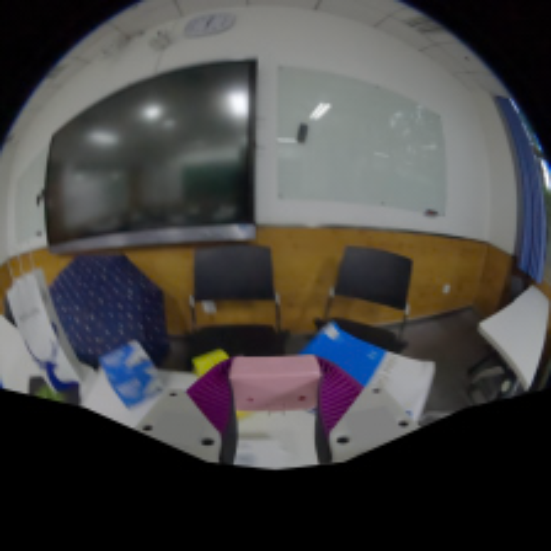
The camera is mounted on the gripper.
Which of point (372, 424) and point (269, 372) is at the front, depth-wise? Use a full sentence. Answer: Measured from the camera, the closer of point (372, 424) and point (269, 372) is point (372, 424).
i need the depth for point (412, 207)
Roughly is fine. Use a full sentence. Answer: The depth of point (412, 207) is 137 cm.
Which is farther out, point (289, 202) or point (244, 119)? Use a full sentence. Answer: Of the pair point (289, 202) and point (244, 119), the one farther out is point (289, 202).
